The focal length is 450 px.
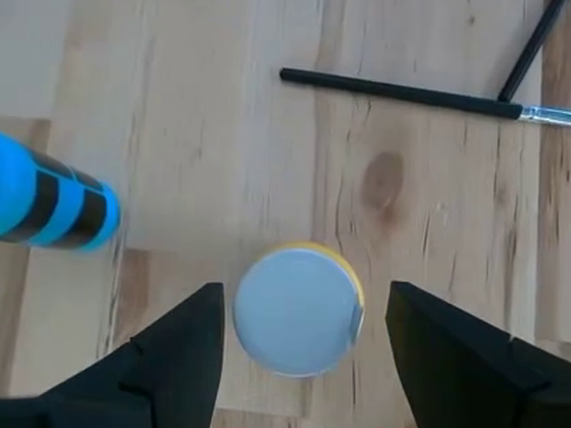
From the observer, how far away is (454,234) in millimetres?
192

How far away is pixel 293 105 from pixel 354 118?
28 millimetres

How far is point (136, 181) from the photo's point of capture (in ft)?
0.661

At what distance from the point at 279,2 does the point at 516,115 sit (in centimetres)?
11.7

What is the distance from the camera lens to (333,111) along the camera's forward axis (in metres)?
0.202

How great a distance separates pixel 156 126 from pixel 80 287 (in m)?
0.081

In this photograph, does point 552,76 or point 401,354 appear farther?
point 552,76

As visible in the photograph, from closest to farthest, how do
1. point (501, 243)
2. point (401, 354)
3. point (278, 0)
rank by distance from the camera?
point (401, 354) < point (501, 243) < point (278, 0)

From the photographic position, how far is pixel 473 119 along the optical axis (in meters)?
0.198

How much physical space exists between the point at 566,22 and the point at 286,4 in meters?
0.125

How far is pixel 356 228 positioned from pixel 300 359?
0.107 m

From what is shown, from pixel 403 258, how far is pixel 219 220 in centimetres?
8.1

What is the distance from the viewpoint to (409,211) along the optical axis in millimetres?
194

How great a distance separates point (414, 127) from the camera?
0.199 m

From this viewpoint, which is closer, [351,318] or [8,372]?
[351,318]

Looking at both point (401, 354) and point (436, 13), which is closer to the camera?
point (401, 354)

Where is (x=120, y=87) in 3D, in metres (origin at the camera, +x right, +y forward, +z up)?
(-0.077, 0.208, 0.059)

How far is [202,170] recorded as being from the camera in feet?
0.659

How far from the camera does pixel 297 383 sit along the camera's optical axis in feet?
0.610

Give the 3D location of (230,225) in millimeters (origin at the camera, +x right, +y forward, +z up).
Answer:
(-24, 197, -5)

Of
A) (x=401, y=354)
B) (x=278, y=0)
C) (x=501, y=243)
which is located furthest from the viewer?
(x=278, y=0)

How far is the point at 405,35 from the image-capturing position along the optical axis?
0.205m

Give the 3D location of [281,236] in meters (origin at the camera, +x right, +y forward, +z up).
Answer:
(-0.002, 0.195, -0.010)
